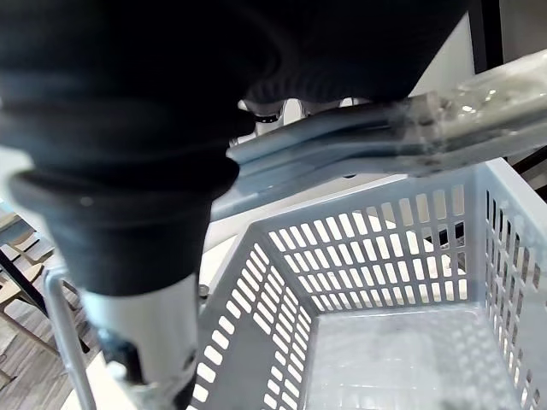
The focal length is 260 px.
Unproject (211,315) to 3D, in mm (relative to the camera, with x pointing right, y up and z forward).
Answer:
(-54, -95, 247)

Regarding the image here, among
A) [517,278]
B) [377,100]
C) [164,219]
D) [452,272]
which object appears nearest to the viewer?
[164,219]

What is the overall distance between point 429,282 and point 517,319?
0.317ft

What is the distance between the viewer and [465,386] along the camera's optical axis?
0.26m

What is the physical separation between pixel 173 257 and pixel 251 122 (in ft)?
0.13

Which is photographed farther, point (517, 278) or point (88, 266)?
point (517, 278)

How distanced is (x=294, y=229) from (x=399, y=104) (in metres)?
0.26

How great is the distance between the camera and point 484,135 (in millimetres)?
76

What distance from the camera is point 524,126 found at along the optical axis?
73 millimetres

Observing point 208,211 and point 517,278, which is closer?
point 208,211

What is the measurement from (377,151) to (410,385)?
0.31 metres

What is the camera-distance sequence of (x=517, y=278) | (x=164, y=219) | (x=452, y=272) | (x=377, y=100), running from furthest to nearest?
(x=452, y=272) > (x=517, y=278) > (x=377, y=100) > (x=164, y=219)

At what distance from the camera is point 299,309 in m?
0.37

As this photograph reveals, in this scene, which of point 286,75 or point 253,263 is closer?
point 286,75

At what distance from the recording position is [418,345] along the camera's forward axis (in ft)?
1.00

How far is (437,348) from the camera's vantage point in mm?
294

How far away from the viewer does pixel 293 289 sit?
14.32 inches

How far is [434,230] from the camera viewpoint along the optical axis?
0.27m

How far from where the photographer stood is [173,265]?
0.06 metres

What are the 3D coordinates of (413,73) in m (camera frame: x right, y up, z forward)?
(0.036, 0.035, 0.063)

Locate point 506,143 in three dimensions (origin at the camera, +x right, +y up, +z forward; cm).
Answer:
(7.2, 2.2, 7.7)

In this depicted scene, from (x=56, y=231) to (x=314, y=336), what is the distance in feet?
1.19

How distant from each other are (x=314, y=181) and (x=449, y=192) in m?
0.22
